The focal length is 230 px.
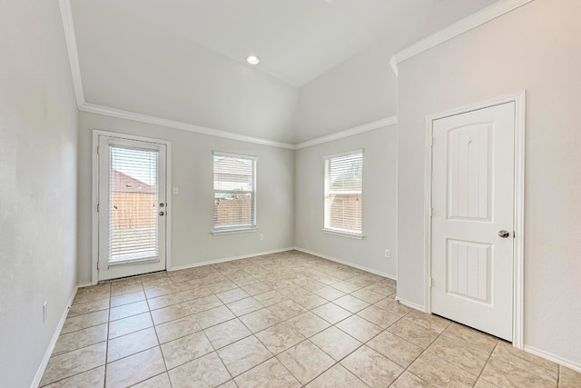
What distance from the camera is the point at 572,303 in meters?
1.73

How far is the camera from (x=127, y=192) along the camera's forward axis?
11.7ft

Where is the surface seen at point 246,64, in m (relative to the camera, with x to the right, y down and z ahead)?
(-0.66, -1.93, 3.50)

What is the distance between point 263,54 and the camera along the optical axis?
3232 mm

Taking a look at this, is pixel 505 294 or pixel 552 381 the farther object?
pixel 505 294

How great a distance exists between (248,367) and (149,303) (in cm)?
168

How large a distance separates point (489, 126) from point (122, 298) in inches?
173

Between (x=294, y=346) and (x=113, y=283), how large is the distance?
9.47ft

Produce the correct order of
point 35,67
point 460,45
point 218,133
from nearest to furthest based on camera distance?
point 35,67, point 460,45, point 218,133

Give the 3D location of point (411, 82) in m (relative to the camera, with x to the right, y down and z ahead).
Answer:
(1.36, -1.26, 2.63)

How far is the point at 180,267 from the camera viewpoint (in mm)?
3979

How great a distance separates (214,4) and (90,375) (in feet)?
11.1

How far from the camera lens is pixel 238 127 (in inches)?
175

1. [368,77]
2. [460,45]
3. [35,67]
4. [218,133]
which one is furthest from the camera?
[218,133]

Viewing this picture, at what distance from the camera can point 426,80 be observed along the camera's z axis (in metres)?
2.52

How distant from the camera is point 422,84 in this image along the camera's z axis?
2547mm

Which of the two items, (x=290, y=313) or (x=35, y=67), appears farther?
(x=290, y=313)

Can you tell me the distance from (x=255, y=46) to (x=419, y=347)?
3.72m

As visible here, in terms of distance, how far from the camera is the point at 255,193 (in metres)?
4.93

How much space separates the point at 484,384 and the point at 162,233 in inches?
162

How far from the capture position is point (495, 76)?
2.08m

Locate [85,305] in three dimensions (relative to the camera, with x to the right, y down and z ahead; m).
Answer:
(-2.33, 1.27, 2.66)

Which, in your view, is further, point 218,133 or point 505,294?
point 218,133
